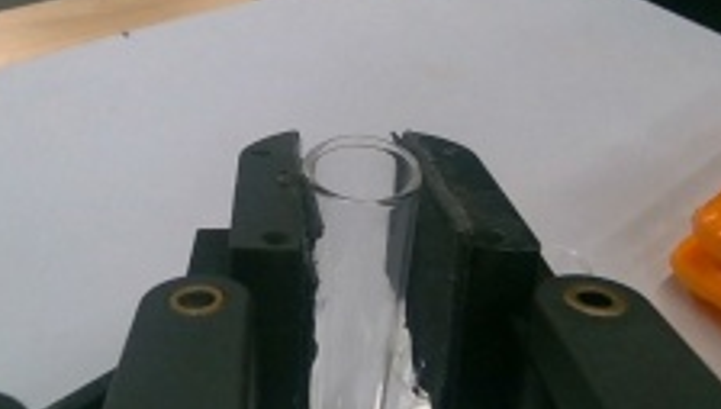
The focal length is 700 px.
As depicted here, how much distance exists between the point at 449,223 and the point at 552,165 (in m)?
0.329

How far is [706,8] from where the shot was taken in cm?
113.7

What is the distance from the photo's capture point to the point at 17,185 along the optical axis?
1.024 ft

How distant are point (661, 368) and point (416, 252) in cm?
3.4

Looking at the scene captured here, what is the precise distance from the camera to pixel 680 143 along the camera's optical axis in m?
0.438

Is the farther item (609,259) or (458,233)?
(609,259)

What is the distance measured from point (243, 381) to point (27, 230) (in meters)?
0.268

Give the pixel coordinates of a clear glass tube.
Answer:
(358, 281)

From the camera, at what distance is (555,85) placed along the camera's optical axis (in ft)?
1.537

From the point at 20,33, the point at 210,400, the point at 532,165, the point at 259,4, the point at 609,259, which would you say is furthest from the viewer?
the point at 259,4

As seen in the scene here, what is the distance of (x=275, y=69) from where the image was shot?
1.399ft

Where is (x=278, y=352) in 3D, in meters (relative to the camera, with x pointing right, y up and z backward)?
(-0.010, -0.018, -0.083)

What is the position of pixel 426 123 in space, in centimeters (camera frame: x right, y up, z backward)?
(3.7, 4.7, -40.9)

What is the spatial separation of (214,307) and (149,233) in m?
0.246

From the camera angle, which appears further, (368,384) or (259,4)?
(259,4)

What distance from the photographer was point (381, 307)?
95 mm

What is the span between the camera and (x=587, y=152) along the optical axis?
414 mm

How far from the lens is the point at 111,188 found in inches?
12.70
